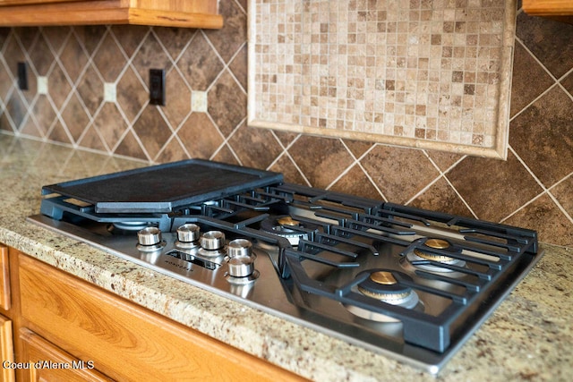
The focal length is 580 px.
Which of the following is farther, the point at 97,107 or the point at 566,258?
the point at 97,107

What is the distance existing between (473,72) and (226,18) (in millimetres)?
704

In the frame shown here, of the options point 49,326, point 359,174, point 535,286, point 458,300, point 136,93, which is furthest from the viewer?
point 136,93

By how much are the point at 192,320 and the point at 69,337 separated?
1.26ft

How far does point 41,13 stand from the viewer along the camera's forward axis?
158 centimetres

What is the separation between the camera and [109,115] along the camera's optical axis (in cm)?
197

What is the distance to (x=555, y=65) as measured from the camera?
1.10 meters

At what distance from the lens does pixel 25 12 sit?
163 centimetres

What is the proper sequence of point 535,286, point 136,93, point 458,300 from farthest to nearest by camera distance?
point 136,93 > point 535,286 > point 458,300

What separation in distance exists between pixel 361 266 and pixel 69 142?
147cm

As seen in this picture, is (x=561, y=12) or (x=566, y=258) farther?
(x=566, y=258)

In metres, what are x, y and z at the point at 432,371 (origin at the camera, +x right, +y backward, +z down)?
(0.17, -0.68, 0.21)

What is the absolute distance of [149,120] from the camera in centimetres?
185

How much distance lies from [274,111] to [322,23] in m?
0.26

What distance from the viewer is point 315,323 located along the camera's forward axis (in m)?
0.78

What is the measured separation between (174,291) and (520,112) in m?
0.75

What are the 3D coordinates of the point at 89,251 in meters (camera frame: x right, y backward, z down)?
(-0.36, -1.06, 0.11)

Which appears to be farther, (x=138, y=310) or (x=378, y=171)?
(x=378, y=171)

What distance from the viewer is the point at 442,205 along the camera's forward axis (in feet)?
4.18

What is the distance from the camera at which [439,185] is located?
1.27 m

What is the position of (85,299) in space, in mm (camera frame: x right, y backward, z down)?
(-361, -1047, 195)

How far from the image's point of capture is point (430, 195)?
4.22 feet

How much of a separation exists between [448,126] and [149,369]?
765mm
